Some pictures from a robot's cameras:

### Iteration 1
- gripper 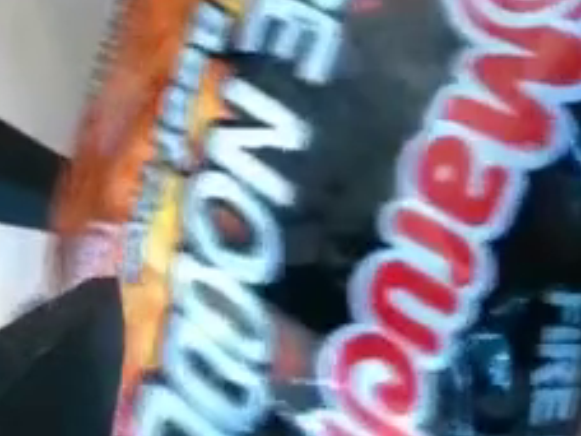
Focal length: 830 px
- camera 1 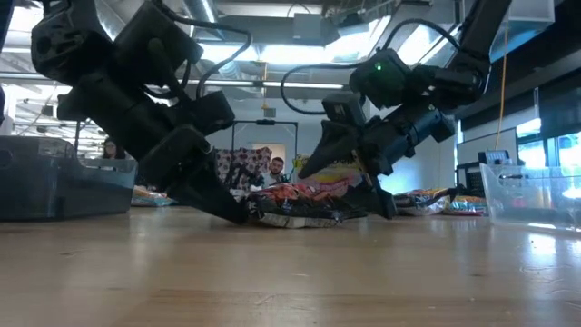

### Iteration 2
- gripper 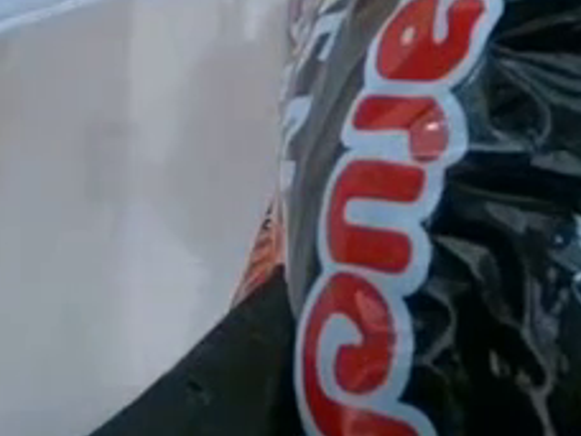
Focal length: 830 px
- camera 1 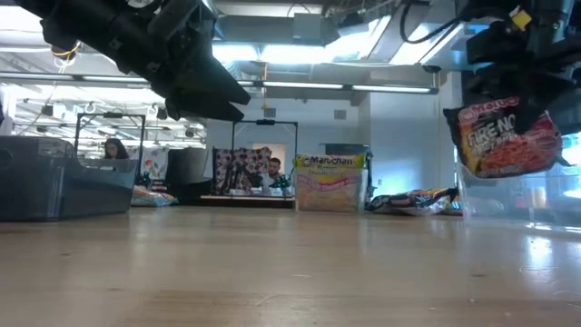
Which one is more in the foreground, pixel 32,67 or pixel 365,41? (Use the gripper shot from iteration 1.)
pixel 365,41


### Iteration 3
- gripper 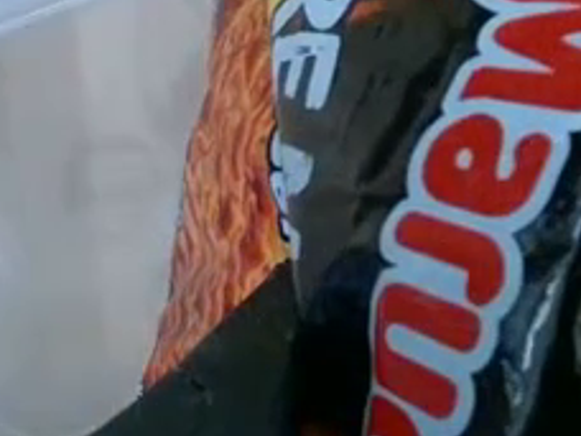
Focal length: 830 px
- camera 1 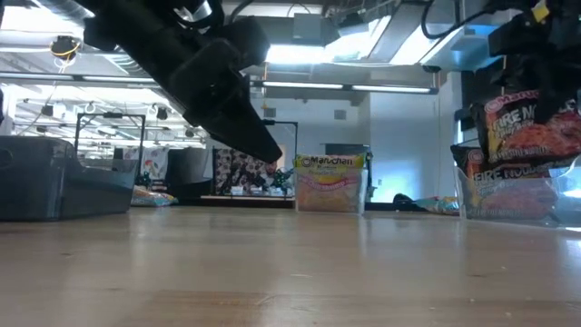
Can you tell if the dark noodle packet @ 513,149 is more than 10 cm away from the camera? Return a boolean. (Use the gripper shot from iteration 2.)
False

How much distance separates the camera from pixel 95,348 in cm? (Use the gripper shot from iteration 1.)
8.1

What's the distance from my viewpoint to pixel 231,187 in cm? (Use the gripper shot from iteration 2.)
22.2

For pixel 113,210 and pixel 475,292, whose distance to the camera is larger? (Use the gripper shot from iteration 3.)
pixel 113,210

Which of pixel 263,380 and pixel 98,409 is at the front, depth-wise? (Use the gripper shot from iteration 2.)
pixel 263,380

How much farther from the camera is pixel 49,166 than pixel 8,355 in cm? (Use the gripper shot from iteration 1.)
11.4

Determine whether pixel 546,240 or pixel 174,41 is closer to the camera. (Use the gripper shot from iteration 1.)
pixel 546,240

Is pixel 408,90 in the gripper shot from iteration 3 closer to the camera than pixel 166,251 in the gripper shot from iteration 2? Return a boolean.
True

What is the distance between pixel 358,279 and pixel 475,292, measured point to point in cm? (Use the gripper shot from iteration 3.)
1.2

